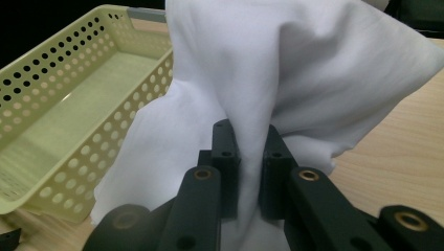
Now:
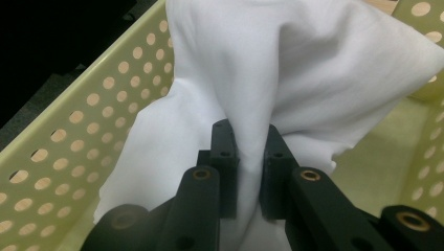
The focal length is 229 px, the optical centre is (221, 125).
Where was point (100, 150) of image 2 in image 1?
[31, 97]
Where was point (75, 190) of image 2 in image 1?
[15, 117]
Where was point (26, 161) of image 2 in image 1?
out of view
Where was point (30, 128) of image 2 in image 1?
out of view
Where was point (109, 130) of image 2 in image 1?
[37, 87]
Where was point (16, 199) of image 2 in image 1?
out of view
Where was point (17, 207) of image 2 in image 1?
out of view
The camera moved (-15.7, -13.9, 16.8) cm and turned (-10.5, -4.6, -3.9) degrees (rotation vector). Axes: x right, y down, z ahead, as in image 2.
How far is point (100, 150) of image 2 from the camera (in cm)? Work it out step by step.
Same point in image 1: (31, 97)
Lens distortion: small
With the camera's turn undone = (31, 97) rotated by (10.5, 4.6, 3.9) degrees = (56, 44)
Disparity in y = 44 - 150 = -106 px
Pixels from centre = 44 - 125 = -81 px
Depth = (focal length · move down - pixels from centre · move ahead) / disparity = (229 · (-13.9) - (-81) · 16.8) / (-106) = (-3183.1 - (-1360.8)) / (-106) = -1822.3 / (-106) = 17.2 cm
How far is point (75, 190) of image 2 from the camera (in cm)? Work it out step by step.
Same point in image 1: (15, 117)
Lens distortion: small
With the camera's turn undone = (15, 117) rotated by (10.5, 4.6, 3.9) degrees = (43, 63)
Disparity in y = 63 - 190 = -127 px
Pixels from centre = 63 - 125 = -62 px
Depth = (focal length · move down - pixels from centre · move ahead) / disparity = (229 · (-13.9) - (-62) · 16.8) / (-127) = (-3183.1 - (-1041.6)) / (-127) = -2141.5 / (-127) = 16.9 cm
